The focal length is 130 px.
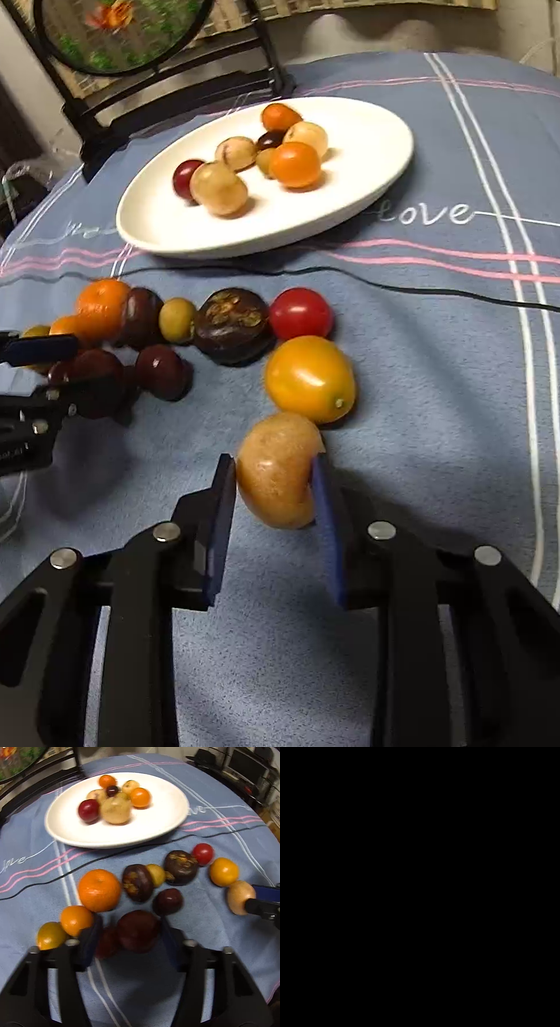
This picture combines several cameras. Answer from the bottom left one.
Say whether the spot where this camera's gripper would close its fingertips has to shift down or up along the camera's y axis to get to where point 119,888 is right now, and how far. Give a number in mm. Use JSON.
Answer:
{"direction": "up", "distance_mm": 29}

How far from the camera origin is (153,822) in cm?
19.1

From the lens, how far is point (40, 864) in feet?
0.537

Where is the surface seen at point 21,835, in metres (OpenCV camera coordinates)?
(-0.260, -0.113, 0.188)

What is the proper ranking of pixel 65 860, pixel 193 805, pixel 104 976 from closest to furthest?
pixel 104 976 < pixel 65 860 < pixel 193 805

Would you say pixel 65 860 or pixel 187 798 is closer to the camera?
pixel 65 860

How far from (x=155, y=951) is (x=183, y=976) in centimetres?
4.6

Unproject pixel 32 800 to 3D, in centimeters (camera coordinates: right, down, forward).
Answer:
(-34.4, -28.1, 25.1)

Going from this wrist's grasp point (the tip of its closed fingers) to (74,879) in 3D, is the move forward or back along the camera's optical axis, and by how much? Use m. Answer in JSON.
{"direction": "forward", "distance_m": 0.027}

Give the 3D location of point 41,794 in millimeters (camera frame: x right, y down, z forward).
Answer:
(-309, -300, 254)

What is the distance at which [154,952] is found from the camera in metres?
0.128

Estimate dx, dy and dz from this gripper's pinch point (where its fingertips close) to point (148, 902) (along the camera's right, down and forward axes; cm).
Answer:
(1.9, -1.4, 1.9)

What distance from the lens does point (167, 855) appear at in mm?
154

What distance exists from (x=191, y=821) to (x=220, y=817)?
0.082m

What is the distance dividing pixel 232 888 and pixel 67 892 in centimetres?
20.7

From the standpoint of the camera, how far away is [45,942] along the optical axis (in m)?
0.097

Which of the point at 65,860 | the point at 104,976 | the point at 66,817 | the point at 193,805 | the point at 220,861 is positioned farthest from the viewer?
the point at 193,805

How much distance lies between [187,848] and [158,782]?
18.3 cm

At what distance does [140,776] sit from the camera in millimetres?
230

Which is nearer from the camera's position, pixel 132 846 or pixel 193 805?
pixel 132 846

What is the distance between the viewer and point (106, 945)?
0.364 ft

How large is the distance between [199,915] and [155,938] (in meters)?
0.067

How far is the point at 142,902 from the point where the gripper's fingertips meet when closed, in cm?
2.7

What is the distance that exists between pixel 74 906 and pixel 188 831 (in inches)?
7.71

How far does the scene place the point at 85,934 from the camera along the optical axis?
0.275ft

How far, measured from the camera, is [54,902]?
5.69 inches
